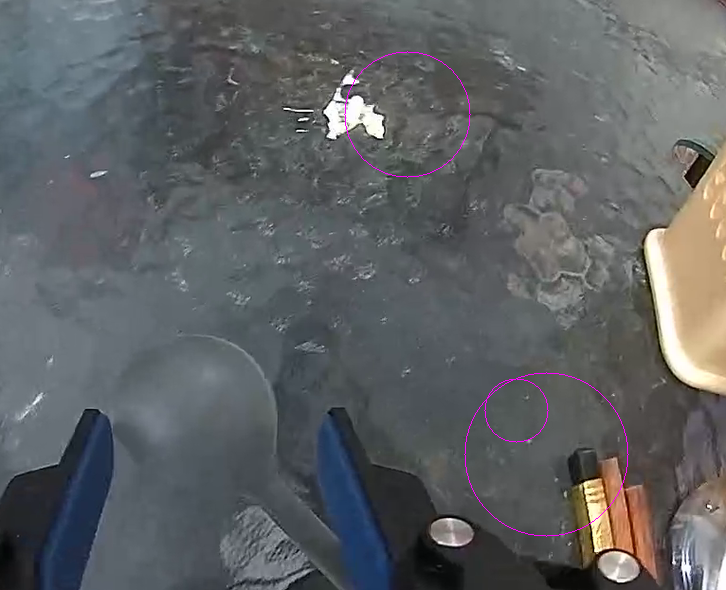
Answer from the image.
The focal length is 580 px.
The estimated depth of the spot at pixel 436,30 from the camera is 25.0 centimetres.
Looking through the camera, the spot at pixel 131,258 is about 14.7 centimetres away.
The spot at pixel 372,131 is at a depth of 19.8 centimetres.
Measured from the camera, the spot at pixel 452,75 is 23.1 centimetres away.
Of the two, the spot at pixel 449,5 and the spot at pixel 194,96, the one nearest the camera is the spot at pixel 194,96.
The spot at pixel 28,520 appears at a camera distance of 7.6 centimetres.
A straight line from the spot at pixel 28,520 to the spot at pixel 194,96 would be 15.4 centimetres long.
